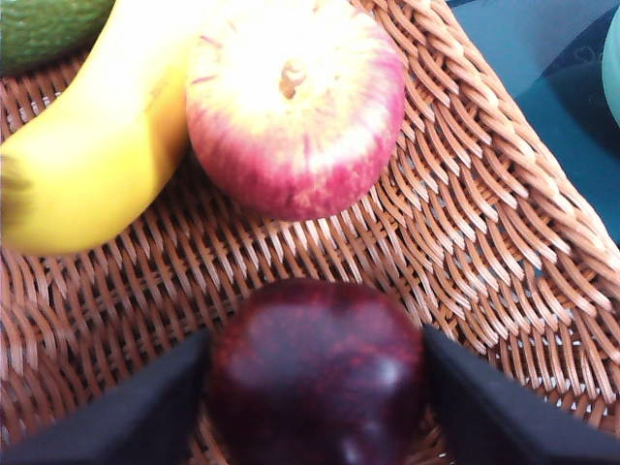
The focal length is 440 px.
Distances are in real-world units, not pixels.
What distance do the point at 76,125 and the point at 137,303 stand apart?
7.4 cm

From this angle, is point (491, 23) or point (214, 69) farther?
point (491, 23)

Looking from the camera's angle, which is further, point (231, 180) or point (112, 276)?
point (112, 276)

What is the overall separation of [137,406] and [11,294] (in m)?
0.092

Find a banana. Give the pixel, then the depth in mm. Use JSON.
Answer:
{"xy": [98, 156], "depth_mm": 119}

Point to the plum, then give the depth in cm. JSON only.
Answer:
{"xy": [315, 372], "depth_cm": 9.9}

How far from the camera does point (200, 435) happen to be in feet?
0.514

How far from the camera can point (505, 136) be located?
0.136 meters

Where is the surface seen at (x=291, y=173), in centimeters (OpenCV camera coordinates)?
(-0.7, -1.6, 11.9)

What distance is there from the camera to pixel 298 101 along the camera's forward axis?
0.399 feet

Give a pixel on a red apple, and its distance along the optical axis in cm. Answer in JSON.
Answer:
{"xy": [295, 108], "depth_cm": 12.1}

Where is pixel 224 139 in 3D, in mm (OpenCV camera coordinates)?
(-26, -26, 122)

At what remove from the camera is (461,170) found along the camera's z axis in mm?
150

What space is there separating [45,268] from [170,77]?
3.35 inches

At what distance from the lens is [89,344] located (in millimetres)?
160

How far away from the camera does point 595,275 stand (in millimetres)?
129

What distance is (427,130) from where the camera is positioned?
0.157m

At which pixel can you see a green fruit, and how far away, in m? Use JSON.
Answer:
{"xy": [48, 23], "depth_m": 0.158}

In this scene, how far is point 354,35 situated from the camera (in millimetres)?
126

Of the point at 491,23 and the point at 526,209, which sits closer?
the point at 526,209

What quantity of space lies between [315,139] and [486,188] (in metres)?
0.064
